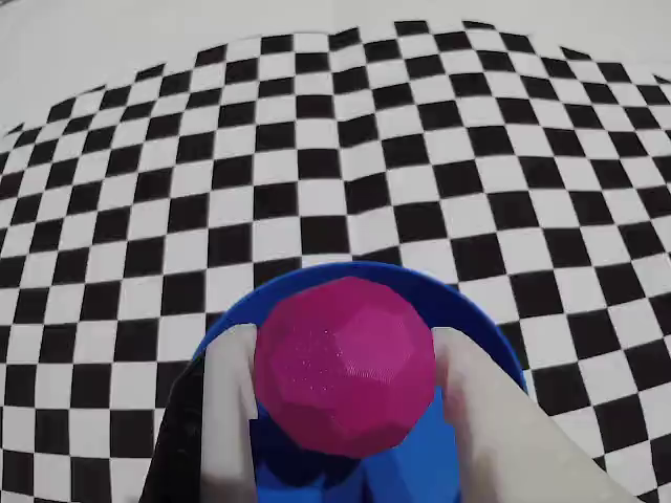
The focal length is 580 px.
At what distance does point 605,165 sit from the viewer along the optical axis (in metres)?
0.262

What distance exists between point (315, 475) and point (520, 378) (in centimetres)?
7.8

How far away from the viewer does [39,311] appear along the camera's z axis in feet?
0.717

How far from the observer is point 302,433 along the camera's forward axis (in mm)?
103

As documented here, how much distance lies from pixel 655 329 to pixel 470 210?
9.6cm

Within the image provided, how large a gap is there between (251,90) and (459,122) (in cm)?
11.4

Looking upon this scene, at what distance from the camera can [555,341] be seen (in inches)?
8.22

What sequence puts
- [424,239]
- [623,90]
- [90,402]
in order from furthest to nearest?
[623,90]
[424,239]
[90,402]

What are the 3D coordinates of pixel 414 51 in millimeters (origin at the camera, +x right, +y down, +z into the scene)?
(21, -110, 306)

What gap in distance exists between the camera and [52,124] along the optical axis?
0.295m

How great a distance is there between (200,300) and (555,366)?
0.463 ft

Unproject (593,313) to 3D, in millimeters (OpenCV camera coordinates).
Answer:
(87, 26, 215)

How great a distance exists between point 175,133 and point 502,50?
186 mm

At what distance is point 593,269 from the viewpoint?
0.227 metres

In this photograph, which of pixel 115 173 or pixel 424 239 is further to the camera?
pixel 115 173

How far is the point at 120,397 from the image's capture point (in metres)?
0.196

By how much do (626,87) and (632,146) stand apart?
53 millimetres

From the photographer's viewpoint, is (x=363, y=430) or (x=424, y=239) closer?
(x=363, y=430)

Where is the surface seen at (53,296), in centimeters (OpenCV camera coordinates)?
(-14.8, 2.2, 22.4)

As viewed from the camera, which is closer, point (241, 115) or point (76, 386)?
point (76, 386)

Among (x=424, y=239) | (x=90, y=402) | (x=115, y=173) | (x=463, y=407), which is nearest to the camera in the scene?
(x=463, y=407)

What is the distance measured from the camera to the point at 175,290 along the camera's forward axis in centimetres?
22.6

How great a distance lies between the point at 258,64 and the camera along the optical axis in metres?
0.310
